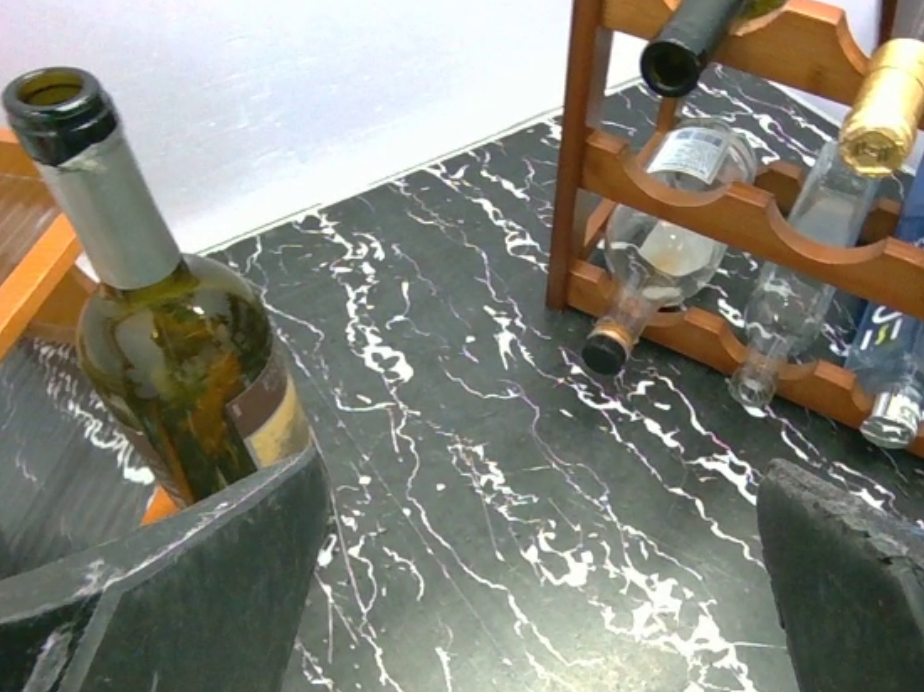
| left or right from the fingertips to the dark bottle at pixel (x=706, y=15) | Right. |
| the gold-printed cap at pixel (x=904, y=68) offset from the gripper tips along pointing direction | 21 centimeters. |
| side offset from the fingertips to the gold-printed cap at pixel (x=904, y=68) | 15 centimeters right. |
| gripper approach offset of the dark bottle at pixel (x=706, y=15) | 26 centimeters. |
